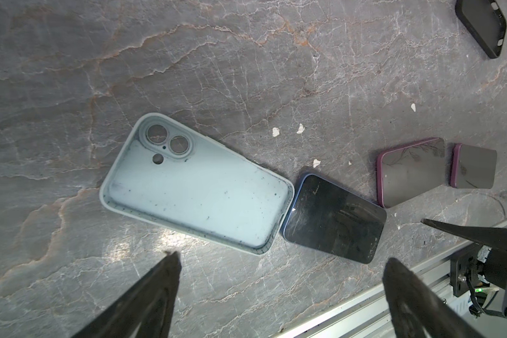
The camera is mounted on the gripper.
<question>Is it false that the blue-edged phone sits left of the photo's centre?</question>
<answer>Yes.</answer>
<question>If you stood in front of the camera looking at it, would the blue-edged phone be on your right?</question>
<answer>No.</answer>
